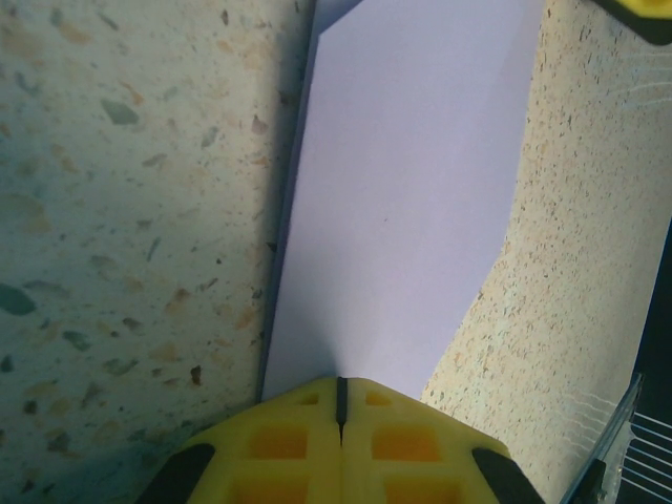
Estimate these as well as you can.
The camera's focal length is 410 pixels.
> Is the paper at (410, 210) leftward or rightward of the gripper?
That's right.
> I want to know how far the paper at (410, 210) is from the camera. (in centimeters) Round it.
The camera is 10 centimeters from the paper at (410, 210).
> How much do I need to move up or down, in my own frame, to center the gripper on the paper at (410, 210)? (in centimeters) Round it.
It's 4 centimeters up.
